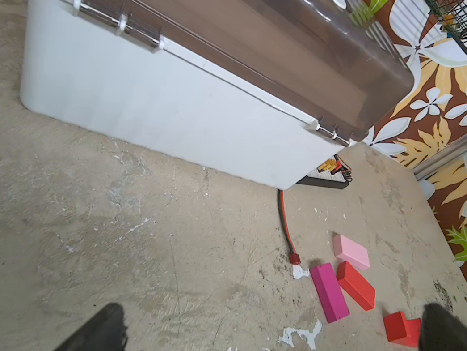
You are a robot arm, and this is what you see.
Operator: Suppose the left side of the image were blacked out. Would the pink bar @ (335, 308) be hidden?
Robot: No
Operator: Would turning the camera left swing it toward or away from the red block @ (356, 286)?
Robot: Away from
